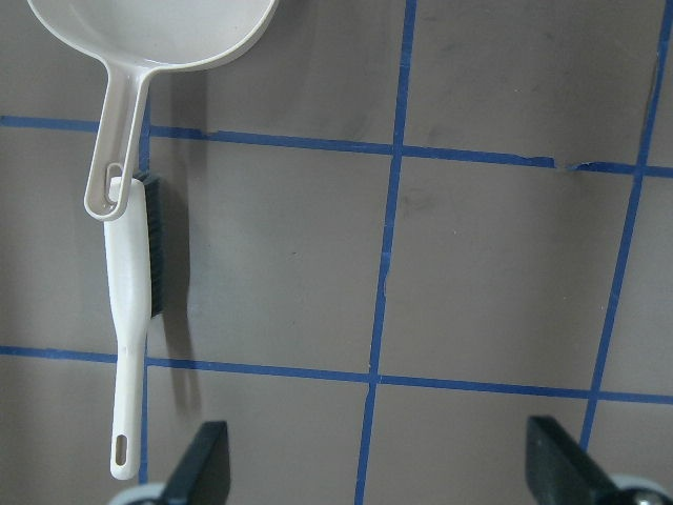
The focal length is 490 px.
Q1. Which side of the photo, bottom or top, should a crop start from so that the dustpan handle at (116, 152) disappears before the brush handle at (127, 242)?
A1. top

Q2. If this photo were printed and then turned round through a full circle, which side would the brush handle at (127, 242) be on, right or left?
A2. left

